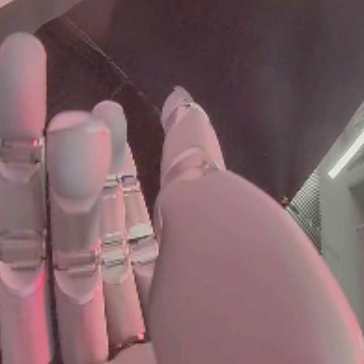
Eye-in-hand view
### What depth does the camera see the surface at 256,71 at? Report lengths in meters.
1.088m

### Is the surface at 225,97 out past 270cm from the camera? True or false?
false

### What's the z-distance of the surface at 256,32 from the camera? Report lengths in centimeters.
99.8cm

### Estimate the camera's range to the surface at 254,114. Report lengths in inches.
47.1in

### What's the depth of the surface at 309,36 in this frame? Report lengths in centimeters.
99.4cm

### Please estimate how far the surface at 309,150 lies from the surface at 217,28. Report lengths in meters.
0.743m

